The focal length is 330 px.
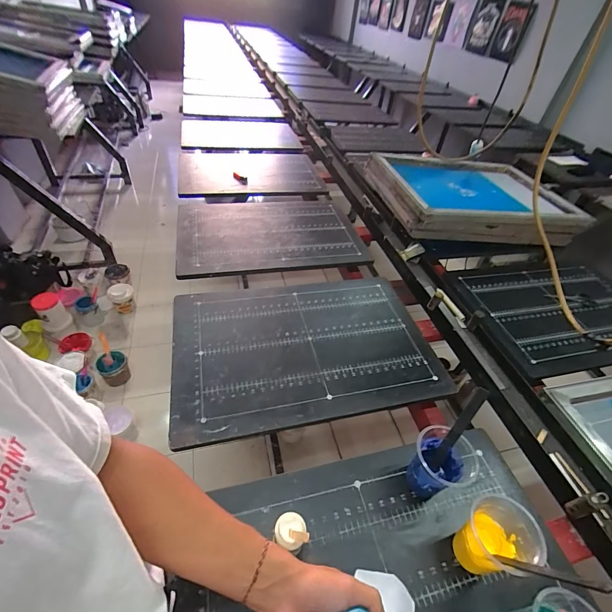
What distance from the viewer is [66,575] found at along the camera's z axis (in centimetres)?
23.0

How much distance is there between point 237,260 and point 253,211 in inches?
10.92

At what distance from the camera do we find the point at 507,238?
1.034 metres

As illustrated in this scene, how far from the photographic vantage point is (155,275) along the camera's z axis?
2001 mm

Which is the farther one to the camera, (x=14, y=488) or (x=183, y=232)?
(x=183, y=232)

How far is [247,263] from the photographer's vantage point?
37.58 inches

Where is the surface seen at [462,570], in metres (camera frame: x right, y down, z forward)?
(0.232, 0.393, 0.484)

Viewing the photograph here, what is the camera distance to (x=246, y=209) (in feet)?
3.834

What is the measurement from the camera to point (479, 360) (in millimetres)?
758

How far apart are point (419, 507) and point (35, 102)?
186.6 cm

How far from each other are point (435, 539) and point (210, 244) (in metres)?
0.904

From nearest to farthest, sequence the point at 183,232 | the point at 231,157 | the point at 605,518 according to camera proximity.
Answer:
1. the point at 605,518
2. the point at 183,232
3. the point at 231,157

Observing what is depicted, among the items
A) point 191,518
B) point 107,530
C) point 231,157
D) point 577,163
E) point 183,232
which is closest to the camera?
point 107,530

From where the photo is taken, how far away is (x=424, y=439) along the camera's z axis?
53.9 cm

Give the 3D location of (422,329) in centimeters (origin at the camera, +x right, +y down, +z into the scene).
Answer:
(30.5, 6.1, 85.4)

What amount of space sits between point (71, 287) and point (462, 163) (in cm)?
194.5

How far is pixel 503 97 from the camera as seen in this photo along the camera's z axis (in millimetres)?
1921

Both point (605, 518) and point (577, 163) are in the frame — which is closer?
point (605, 518)

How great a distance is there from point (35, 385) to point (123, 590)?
0.614 feet

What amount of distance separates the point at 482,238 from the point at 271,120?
1404 millimetres

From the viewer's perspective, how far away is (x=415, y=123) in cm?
220.7

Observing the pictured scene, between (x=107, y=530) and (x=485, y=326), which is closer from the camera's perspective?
(x=107, y=530)

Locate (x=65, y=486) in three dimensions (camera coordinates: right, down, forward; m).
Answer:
(-0.182, 0.136, 0.246)
